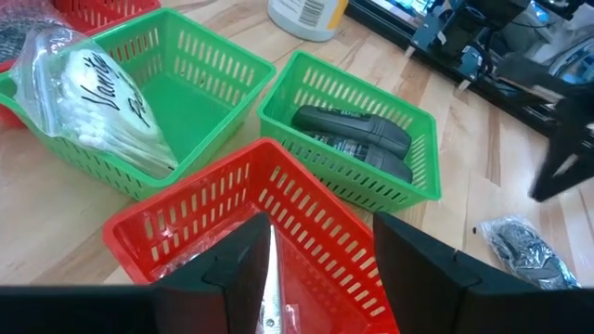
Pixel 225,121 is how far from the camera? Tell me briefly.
About 199mm from the camera.

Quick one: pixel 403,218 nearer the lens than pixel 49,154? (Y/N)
N.

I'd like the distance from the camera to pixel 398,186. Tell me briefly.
Around 226mm.

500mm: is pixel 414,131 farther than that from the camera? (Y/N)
N.

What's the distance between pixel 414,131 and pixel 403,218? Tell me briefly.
Close to 87mm.

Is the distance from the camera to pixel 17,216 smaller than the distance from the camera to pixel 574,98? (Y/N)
Y.

